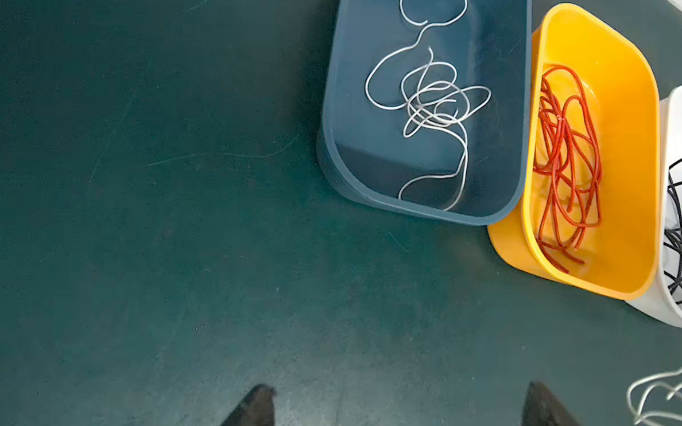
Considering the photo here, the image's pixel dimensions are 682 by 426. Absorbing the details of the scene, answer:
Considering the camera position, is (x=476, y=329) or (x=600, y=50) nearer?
(x=476, y=329)

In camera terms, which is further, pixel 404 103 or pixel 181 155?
pixel 404 103

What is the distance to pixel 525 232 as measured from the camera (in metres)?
0.278

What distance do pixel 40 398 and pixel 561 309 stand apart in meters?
0.392

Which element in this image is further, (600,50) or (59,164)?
(600,50)

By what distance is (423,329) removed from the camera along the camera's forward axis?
308 millimetres

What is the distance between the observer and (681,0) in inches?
18.90

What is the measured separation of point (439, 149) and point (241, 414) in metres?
0.282

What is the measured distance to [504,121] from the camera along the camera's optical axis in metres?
0.310

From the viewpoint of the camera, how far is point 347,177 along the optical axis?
23.9 cm

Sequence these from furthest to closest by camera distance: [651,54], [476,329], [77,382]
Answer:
[651,54]
[476,329]
[77,382]

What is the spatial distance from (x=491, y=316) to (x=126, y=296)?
0.896 feet

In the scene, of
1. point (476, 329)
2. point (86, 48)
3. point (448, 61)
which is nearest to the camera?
point (86, 48)

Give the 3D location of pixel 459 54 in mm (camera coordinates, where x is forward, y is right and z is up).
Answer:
(350, 115, 143)

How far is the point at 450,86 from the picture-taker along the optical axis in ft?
1.122

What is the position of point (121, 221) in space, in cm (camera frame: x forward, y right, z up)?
(26.1, -13.2, -0.4)

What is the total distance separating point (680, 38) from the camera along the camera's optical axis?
1.566ft

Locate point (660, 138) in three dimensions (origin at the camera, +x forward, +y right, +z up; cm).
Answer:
(34.0, 32.2, 7.0)

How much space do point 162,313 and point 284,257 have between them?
79 millimetres

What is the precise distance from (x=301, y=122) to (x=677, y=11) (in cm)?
59.4

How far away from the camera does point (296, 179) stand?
0.294m

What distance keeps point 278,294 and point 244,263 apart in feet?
0.100

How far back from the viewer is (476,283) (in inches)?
12.91
